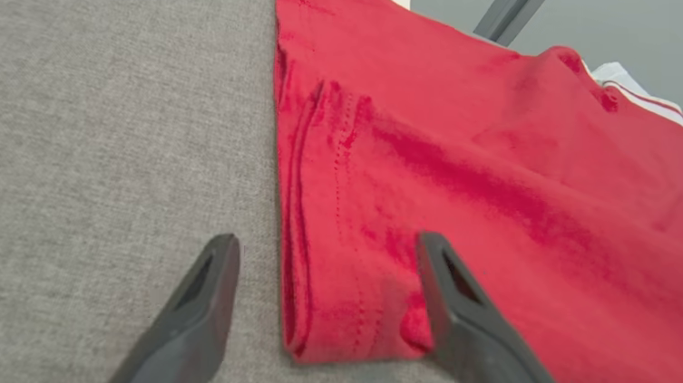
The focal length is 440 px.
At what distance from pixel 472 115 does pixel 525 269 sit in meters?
0.090

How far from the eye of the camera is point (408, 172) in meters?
0.162

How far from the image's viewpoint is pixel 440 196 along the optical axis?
0.159 metres

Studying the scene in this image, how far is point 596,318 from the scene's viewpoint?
0.152 metres

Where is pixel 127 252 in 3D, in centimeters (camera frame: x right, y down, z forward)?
(-5.5, 1.6, 11.3)

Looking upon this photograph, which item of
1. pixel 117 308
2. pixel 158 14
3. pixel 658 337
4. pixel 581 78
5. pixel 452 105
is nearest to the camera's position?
pixel 117 308

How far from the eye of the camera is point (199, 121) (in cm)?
15.3

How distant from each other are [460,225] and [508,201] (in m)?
0.025

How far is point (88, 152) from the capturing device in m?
0.128

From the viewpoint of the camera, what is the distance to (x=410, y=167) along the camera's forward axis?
163mm

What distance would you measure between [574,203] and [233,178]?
12.4cm

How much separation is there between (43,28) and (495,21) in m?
0.614

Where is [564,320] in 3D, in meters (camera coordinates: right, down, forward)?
(0.073, 0.043, 0.143)

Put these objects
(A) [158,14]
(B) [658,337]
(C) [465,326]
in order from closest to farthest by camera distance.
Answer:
(C) [465,326]
(B) [658,337]
(A) [158,14]

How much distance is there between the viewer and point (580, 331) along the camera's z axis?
0.468ft

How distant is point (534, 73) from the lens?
0.848ft

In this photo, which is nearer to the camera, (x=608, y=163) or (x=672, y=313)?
(x=672, y=313)

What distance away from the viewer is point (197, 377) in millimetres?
76

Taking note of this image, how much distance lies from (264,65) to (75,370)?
0.135 meters

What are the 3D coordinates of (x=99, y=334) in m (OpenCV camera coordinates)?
(-0.055, 0.033, 0.098)

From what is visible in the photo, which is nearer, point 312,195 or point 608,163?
point 312,195

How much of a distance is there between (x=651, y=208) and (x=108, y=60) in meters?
0.247

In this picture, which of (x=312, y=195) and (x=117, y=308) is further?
(x=312, y=195)
